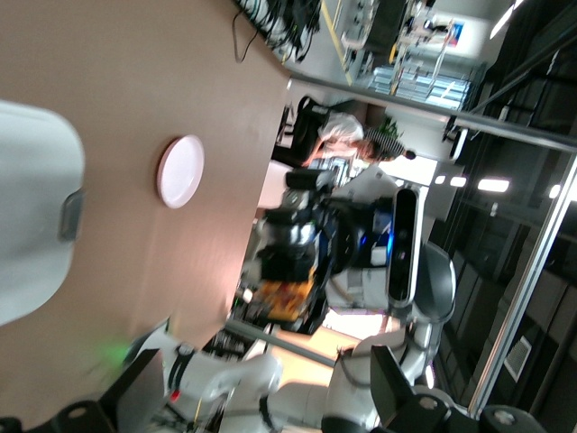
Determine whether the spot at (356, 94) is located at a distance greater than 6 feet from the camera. No.
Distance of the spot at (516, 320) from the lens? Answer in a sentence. Judging by eye, the spot at (516, 320) is 4.4 feet from the camera.
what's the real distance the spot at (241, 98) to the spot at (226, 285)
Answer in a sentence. The spot at (226, 285) lies at a distance from the spot at (241, 98) of about 2.7 feet.
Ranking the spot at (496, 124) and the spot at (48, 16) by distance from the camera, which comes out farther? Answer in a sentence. As for the spot at (496, 124) and the spot at (48, 16), the farther away is the spot at (496, 124).
